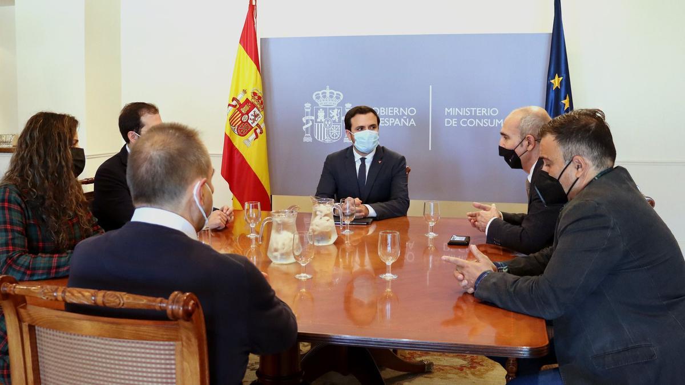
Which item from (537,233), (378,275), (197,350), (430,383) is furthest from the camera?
(430,383)

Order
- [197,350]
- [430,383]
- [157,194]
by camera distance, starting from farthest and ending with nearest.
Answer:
1. [430,383]
2. [157,194]
3. [197,350]

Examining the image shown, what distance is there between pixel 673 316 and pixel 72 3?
199 inches

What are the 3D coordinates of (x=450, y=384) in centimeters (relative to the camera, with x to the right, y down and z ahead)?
(55, 98, 306)

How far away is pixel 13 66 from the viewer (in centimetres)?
561

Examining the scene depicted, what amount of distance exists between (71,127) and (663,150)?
14.3ft

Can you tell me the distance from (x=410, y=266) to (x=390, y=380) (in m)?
1.11

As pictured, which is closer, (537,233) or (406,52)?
(537,233)

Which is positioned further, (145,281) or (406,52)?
(406,52)

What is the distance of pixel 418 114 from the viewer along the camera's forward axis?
4.88m

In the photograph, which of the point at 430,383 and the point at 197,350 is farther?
the point at 430,383

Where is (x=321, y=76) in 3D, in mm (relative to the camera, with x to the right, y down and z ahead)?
(-179, -969, 4996)

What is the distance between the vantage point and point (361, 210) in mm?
3148

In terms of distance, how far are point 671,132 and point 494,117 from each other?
4.59ft

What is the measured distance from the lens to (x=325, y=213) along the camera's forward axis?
2592 mm

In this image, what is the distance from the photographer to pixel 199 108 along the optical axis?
17.8 ft

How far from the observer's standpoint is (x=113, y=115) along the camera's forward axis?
5500 millimetres

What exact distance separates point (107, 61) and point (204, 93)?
91 centimetres

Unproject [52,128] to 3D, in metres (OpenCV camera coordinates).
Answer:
(-1.08, -0.24, 2.23)

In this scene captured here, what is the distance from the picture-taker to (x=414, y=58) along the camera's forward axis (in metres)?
4.85

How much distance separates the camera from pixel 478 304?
5.93 feet

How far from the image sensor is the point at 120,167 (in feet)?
9.82

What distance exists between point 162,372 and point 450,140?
12.8 ft
